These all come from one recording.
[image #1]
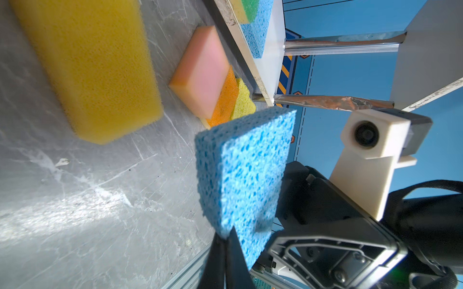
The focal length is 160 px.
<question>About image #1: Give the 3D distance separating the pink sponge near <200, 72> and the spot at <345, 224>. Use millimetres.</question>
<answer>Approx. 208 millimetres</answer>
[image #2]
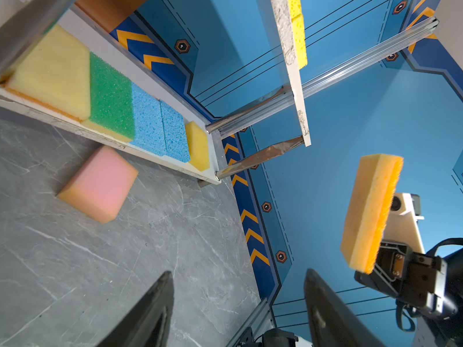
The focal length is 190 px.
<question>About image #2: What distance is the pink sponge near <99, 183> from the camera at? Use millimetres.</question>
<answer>Approx. 299 millimetres</answer>
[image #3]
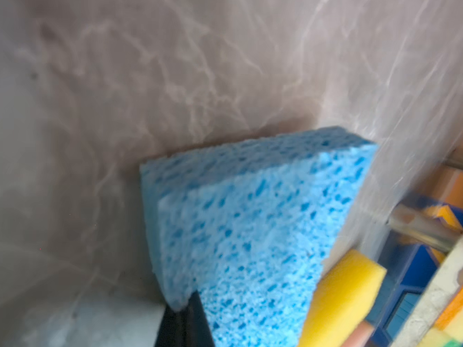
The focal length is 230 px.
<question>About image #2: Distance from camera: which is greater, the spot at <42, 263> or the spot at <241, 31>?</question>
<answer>The spot at <241, 31></answer>
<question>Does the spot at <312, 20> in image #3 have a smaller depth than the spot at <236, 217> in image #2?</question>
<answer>Yes</answer>
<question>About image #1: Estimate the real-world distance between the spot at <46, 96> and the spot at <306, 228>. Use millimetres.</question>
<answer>Approx. 202 millimetres</answer>
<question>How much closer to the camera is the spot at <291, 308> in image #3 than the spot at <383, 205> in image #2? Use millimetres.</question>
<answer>72 millimetres</answer>
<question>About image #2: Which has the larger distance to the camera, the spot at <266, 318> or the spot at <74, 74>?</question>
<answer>The spot at <266, 318></answer>
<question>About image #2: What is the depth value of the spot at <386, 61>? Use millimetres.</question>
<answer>Approx. 758 millimetres</answer>
